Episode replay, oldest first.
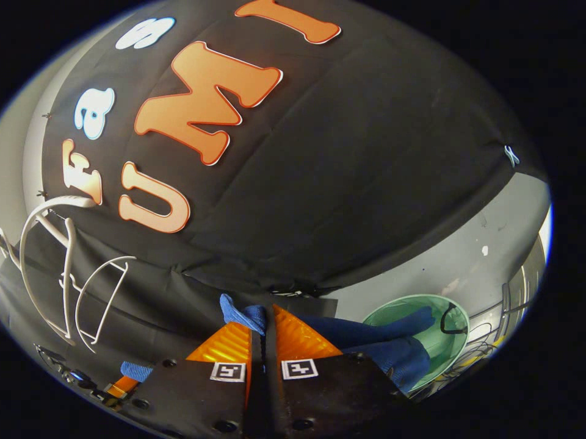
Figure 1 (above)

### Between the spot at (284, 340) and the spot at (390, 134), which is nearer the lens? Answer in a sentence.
The nearer to the camera, of the spot at (390, 134) and the spot at (284, 340), is the spot at (284, 340).

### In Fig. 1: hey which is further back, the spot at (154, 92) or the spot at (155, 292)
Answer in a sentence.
Comparing the spot at (154, 92) with the spot at (155, 292), the object at greater depth is the spot at (155, 292).

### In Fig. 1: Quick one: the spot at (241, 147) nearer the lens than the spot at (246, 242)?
yes

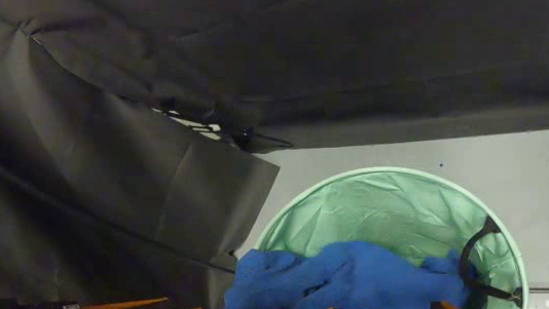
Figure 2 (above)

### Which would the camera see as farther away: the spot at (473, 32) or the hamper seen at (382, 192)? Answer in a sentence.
Of the pair the spot at (473, 32) and the hamper seen at (382, 192), the one farther out is the spot at (473, 32).

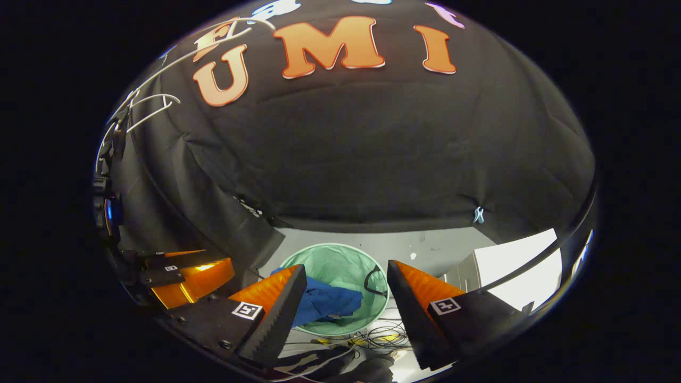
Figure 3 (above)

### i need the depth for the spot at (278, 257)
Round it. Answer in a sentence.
The distance between the camera and the spot at (278, 257) comes out to 124 cm.

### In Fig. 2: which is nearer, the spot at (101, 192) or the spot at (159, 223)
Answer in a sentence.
Measured from the camera, the closer of the spot at (101, 192) and the spot at (159, 223) is the spot at (101, 192).

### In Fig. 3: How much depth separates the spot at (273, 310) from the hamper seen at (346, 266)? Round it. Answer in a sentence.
Along the optical axis, the hamper seen at (346, 266) is offset behind the spot at (273, 310) by 58 cm.

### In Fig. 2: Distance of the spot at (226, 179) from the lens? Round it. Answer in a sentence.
The spot at (226, 179) is at a depth of 125 cm.

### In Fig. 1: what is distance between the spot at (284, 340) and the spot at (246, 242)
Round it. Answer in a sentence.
From the spot at (284, 340) to the spot at (246, 242) it is 75 cm.

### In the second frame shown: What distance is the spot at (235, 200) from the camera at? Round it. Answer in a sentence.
The distance from the camera to the spot at (235, 200) is 126 cm.

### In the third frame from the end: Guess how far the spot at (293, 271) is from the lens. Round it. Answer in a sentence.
Along the camera's viewing axis, the spot at (293, 271) is 103 cm out.

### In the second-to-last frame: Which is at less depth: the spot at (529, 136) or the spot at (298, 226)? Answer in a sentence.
Looking at the spot at (529, 136) and the spot at (298, 226), the camera sits closer to the spot at (298, 226).

